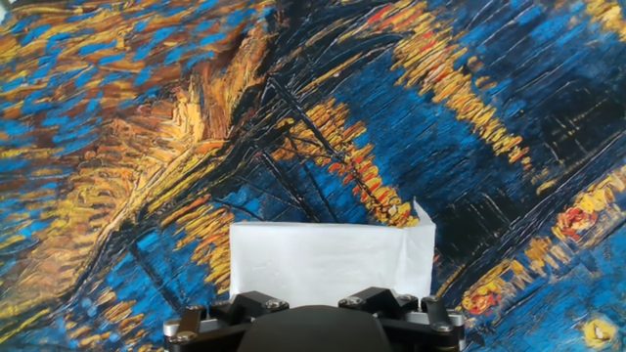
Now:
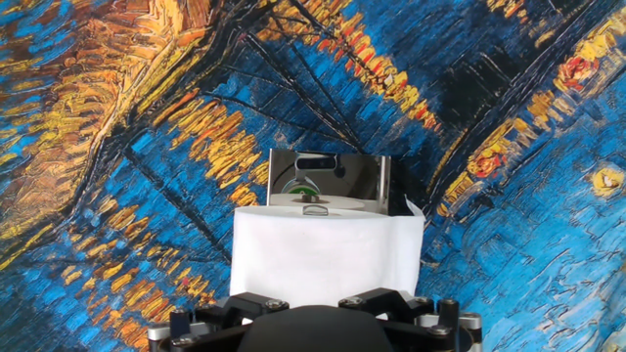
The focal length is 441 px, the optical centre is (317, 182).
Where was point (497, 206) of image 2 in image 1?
[487, 345]
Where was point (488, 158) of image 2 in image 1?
[483, 296]
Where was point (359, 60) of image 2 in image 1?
[366, 187]
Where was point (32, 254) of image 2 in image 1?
[25, 336]
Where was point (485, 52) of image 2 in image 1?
[487, 193]
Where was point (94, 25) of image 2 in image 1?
[117, 124]
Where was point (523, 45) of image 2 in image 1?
[525, 191]
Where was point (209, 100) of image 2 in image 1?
[219, 206]
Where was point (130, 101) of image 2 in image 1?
[142, 199]
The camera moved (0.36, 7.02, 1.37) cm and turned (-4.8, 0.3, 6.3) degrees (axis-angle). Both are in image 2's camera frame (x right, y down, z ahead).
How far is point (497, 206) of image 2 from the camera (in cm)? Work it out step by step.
Same point in image 1: (487, 345)
Lens distortion: small
With the camera's turn undone = (487, 345) rotated by (4.8, -0.3, -6.3) degrees = (495, 285)
Shift in y = 285 - 206 = 79 px
Pixels from centre = 285 - 182 = 103 px
Depth = (focal length * move down - pixels from centre * move ahead) / shift = (441 * 7.02 - 103 * 1.37) / 79 = (3095.82 - 141.11) / 79 = 2954.71 / 79 = 37.4 cm
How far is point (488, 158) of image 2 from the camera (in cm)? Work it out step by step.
Same point in image 1: (483, 296)
Lens distortion: small
With the camera's turn undone = (483, 296) rotated by (4.8, -0.3, -6.3) degrees = (487, 239)
Shift in y = 239 - 158 = 81 px
Pixels from centre = 239 - 182 = 57 px
Depth = (focal length * move down - pixels from centre * move ahead) / shift = (441 * 7.02 - 57 * 1.37) / 81 = (3095.82 - 78.09) / 81 = 3017.73 / 81 = 37.3 cm
